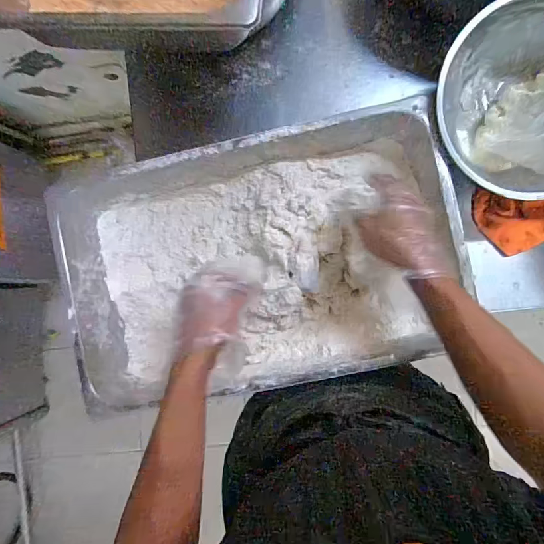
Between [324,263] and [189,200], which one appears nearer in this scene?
[324,263]

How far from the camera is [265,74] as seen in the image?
2.001 feet

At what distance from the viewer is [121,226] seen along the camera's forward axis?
0.61 m

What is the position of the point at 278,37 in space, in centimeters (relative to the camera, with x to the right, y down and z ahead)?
(1.0, -35.9, 60.8)

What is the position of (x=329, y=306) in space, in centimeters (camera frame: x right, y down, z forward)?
(8.5, 5.2, 57.2)

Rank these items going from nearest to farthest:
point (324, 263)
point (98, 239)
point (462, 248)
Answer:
1. point (462, 248)
2. point (324, 263)
3. point (98, 239)

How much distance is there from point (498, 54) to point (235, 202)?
1.359 feet

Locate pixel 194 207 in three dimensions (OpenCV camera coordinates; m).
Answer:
(-0.120, -0.099, 0.611)

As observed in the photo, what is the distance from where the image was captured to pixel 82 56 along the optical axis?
3.639ft

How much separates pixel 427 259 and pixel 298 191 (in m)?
0.23

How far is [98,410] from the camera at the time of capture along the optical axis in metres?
0.52

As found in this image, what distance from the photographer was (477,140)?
1.806ft

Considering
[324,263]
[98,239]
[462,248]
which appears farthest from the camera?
[98,239]

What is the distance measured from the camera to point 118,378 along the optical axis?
0.57 metres

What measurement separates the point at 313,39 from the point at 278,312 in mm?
420

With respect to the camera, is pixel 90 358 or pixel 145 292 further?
pixel 145 292

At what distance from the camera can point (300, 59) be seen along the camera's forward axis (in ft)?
2.00

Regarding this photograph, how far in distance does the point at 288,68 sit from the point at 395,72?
0.530ft

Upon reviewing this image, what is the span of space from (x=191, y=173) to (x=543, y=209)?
508mm

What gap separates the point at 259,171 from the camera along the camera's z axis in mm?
572

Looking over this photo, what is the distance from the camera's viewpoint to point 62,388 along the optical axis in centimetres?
49.8

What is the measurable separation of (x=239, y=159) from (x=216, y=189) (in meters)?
0.06
